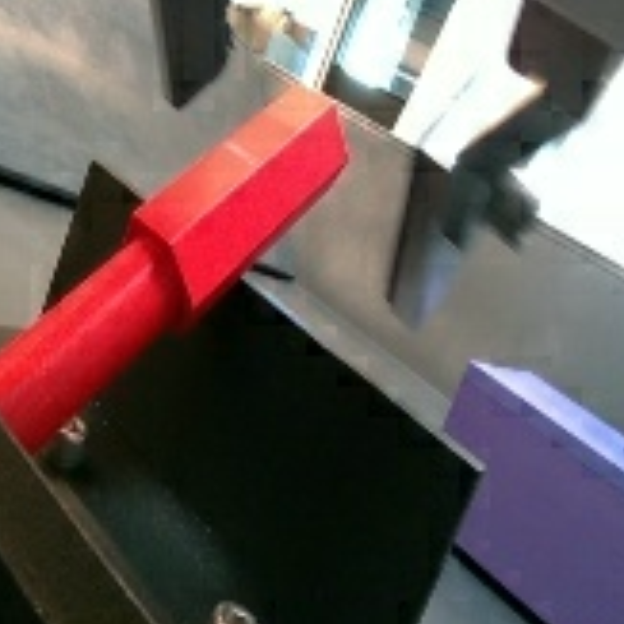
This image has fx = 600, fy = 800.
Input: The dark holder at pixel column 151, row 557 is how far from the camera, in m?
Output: Looks like 0.117 m.
